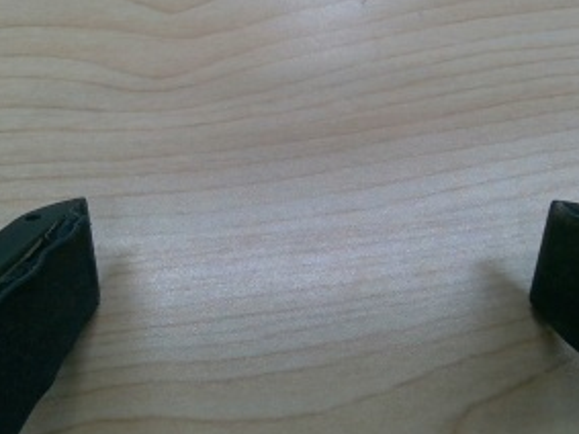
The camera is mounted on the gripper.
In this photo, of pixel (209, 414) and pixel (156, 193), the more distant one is pixel (156, 193).
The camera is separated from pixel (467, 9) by 17 cm.
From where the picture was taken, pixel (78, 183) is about 14 cm away.
